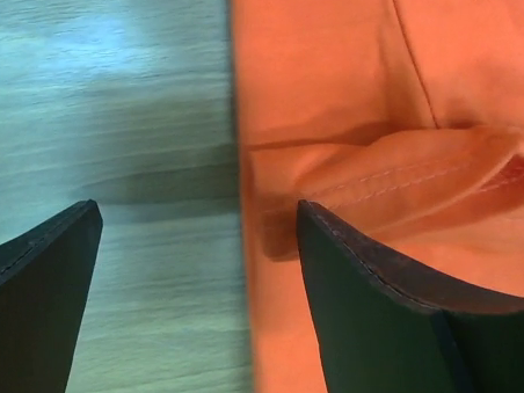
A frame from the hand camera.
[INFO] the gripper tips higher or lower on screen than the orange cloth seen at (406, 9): lower
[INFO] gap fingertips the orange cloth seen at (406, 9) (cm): 10.5
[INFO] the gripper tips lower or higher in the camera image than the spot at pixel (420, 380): higher
